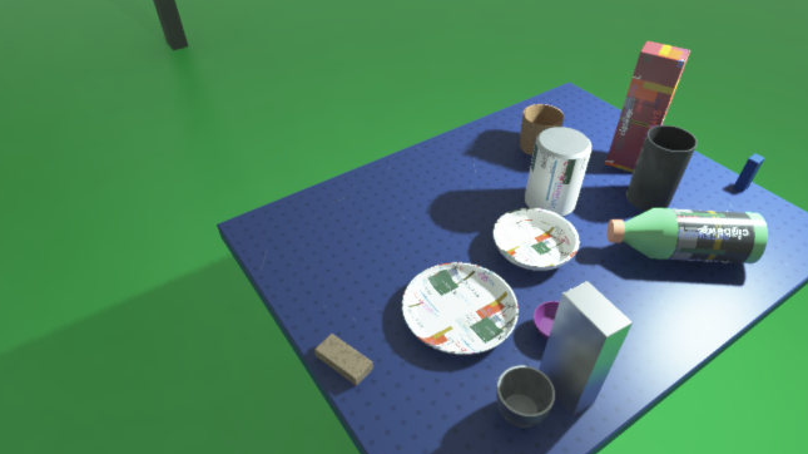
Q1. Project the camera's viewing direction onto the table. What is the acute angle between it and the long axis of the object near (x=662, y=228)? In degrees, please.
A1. 85°

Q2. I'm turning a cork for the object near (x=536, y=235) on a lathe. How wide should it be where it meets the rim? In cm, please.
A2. 10.5 cm

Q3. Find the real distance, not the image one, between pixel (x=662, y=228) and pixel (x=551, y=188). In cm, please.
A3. 14.9 cm

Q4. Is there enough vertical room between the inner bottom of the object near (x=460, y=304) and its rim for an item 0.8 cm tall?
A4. yes

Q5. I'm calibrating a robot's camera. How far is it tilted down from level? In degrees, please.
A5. 43°

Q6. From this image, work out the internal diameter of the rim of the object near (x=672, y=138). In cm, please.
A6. 6.1 cm

